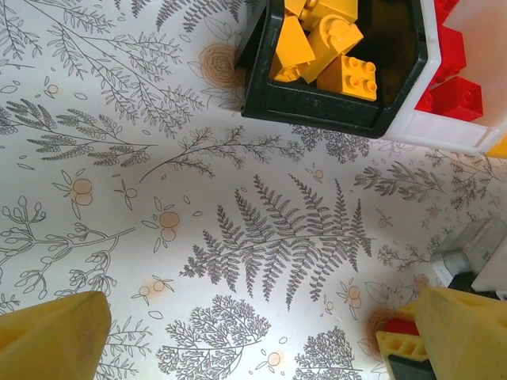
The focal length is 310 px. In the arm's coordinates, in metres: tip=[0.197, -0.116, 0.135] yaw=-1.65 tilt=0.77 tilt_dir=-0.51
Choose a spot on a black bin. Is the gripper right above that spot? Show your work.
Black bin: pixel (391, 25)
Going straight down, the gripper lands at: (192, 282)
Error right in the image ≈ 0.135 m
Error up in the image ≈ 0.189 m
Image right, in the arm's axes = (cos(yaw), sin(yaw)) = (cos(-1.65), sin(-1.65)) = (-0.079, -0.997)
Image up, in the arm's axes = (-sin(yaw), cos(yaw)) = (0.997, -0.079)
Move = error right × image right + error up × image up = 0.135 × (-0.079, -0.997) + 0.189 × (0.997, -0.079) = (0.178, -0.150) m
Target = tip + move = (0.197, -0.116) + (0.178, -0.150) = (0.375, -0.266) m
Length of the move = √(0.178² + (-0.150)²) = 0.233 m
Lined up (within 0.02 m)? 0.233 ≥ 0.02, so no
